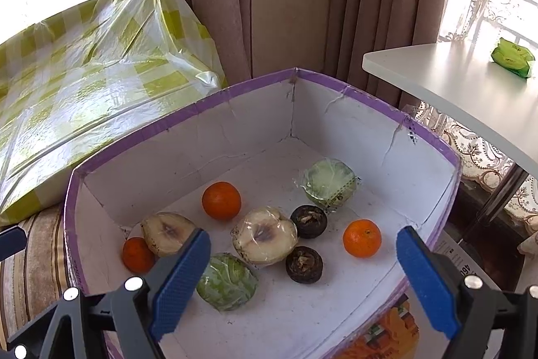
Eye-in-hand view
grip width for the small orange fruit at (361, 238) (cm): 4.0
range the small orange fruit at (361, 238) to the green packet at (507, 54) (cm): 70.6
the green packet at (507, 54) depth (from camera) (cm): 50.5
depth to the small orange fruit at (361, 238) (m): 0.243
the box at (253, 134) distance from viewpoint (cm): 33.8
